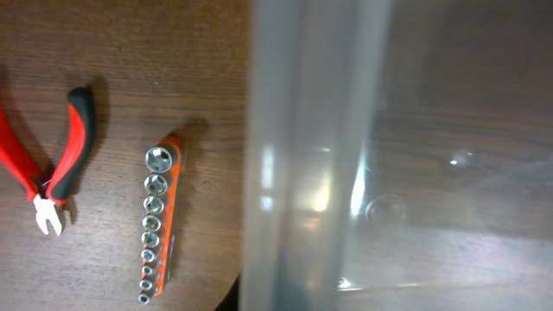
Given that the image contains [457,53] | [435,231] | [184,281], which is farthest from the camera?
[184,281]

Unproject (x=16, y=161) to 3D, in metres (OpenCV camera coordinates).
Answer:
(-0.172, 0.004, 0.183)

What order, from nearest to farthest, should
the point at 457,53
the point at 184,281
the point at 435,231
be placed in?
the point at 457,53
the point at 435,231
the point at 184,281

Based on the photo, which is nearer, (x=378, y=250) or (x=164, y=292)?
(x=378, y=250)

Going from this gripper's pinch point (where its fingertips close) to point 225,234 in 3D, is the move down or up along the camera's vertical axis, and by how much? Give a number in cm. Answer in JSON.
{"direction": "down", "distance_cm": 2.2}

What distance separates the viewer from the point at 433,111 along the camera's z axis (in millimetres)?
163

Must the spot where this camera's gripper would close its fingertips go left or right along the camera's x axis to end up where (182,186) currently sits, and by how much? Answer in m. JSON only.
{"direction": "left", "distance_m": 0.063}

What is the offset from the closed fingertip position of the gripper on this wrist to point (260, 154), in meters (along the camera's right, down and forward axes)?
(-0.010, -0.035, 0.085)

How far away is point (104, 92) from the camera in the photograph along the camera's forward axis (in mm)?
174

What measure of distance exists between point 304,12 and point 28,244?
261 millimetres

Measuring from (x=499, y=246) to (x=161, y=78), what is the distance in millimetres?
245

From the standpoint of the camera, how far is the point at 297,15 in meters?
0.154

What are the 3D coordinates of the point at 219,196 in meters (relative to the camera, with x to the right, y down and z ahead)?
(-0.039, 0.027, 0.190)

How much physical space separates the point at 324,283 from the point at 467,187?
0.382 feet

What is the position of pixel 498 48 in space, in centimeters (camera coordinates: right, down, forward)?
(12.0, -5.9, 15.1)

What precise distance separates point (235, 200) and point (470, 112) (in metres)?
0.154

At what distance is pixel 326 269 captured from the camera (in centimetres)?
20.1

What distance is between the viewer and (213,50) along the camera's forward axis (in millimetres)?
162

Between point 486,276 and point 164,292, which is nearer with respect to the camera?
point 486,276

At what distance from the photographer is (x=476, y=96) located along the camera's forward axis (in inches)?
6.26

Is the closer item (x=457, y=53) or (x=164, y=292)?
(x=457, y=53)

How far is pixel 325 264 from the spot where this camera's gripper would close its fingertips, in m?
0.119

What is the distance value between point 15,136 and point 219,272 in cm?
16.7

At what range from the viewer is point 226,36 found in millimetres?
160

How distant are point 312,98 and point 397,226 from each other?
0.337 feet

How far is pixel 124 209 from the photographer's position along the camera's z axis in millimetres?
198

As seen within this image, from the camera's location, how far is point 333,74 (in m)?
0.162
